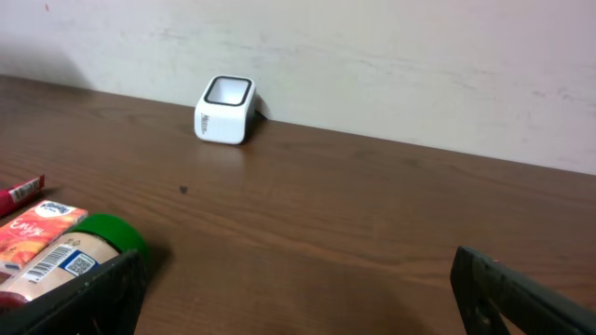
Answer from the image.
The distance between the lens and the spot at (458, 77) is 50.8 centimeters.
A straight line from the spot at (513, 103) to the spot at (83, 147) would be 70.9 centimeters long.
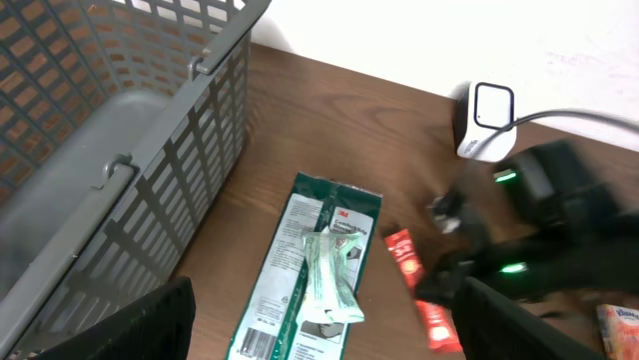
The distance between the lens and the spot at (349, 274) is 45.1 centimeters.
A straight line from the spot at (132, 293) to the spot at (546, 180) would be 36.8 centimeters long.
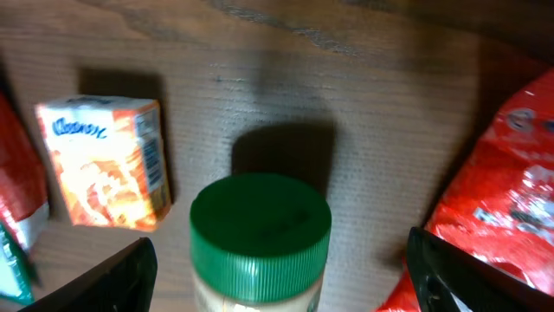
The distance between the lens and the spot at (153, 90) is 15.2 centimeters.
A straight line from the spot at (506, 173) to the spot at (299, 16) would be 10.8 centimeters long.
